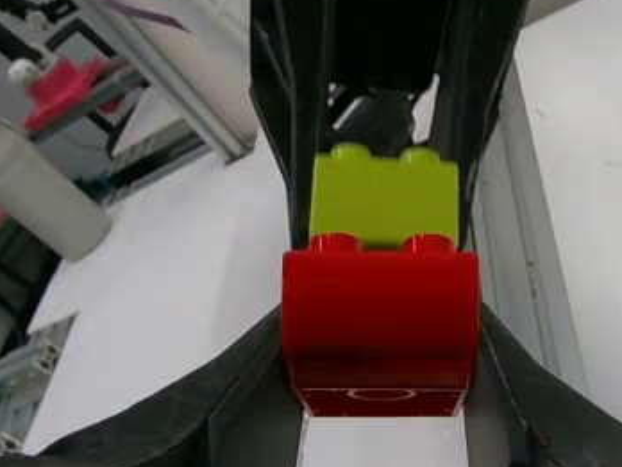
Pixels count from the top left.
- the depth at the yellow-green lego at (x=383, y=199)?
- Approximately 15.2 cm.
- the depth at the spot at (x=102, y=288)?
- Approximately 90.0 cm.
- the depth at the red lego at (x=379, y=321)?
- Approximately 11.6 cm.
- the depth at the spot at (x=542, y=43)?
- Approximately 68.7 cm.
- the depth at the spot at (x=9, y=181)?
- Approximately 90.5 cm.
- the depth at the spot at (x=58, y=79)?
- Approximately 147.5 cm.
